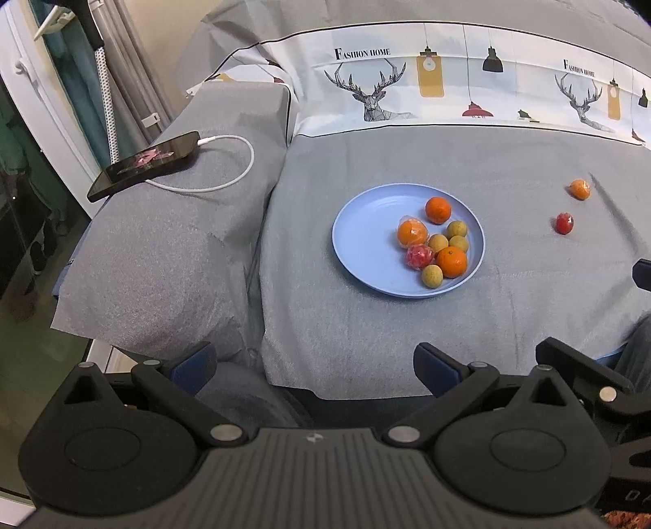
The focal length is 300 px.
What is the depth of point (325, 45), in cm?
55.1
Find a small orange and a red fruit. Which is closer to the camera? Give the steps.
Small orange: pixel (437, 208), depth ≈ 37.8 cm
Red fruit: pixel (419, 256), depth ≈ 33.9 cm
Depths: 33.9 < 37.8
Closer to the camera: red fruit
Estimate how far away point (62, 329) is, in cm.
20.6
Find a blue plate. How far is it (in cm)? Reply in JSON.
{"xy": [365, 241], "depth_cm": 39.2}
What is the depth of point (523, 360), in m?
0.26
